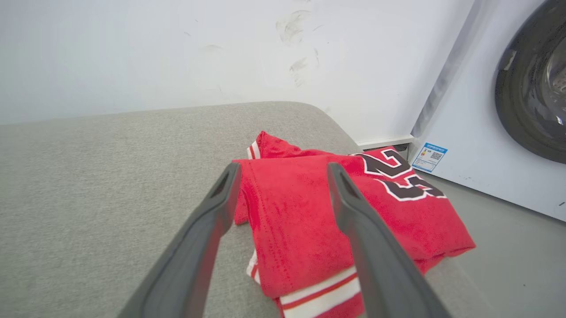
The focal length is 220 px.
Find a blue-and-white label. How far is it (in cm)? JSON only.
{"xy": [433, 153], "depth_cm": 79.1}
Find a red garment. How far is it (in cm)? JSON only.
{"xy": [303, 250], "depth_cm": 15.8}
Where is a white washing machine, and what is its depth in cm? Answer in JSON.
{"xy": [488, 145], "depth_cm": 70.1}
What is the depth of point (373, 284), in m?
0.061
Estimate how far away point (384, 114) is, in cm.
74.9
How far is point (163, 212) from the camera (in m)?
0.203
